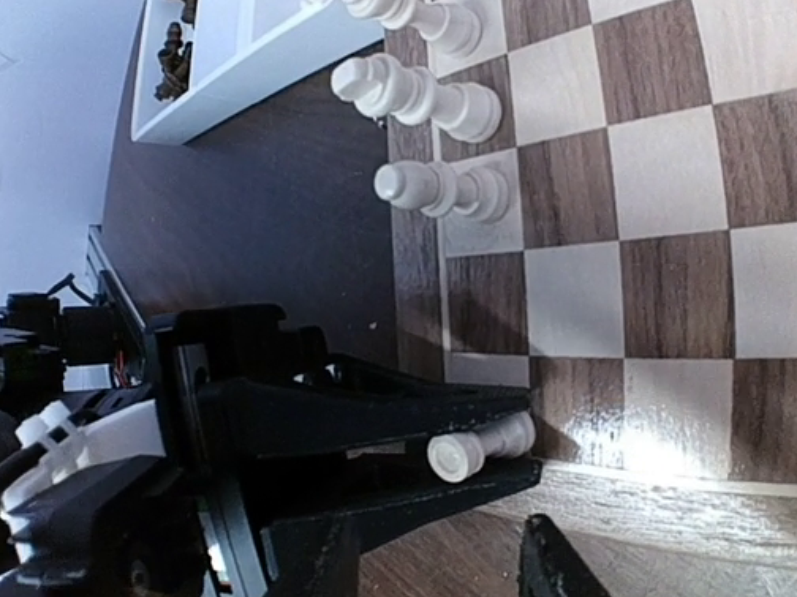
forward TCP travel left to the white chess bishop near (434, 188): 70 millimetres
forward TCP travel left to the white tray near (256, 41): 191 millimetres
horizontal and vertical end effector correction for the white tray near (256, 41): Left 82 millimetres and up 86 millimetres
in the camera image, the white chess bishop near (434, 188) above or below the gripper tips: Above
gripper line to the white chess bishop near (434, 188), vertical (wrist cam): Up 47 millimetres
